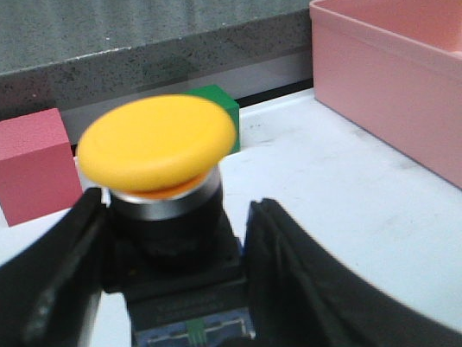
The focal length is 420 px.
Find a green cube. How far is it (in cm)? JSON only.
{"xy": [213, 93], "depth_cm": 38.4}
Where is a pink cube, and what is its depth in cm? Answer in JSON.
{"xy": [27, 155], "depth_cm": 30.1}
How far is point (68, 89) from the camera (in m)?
0.367
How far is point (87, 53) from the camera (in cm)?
36.4
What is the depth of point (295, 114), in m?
0.433
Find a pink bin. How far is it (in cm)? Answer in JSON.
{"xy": [388, 41], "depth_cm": 33.0}
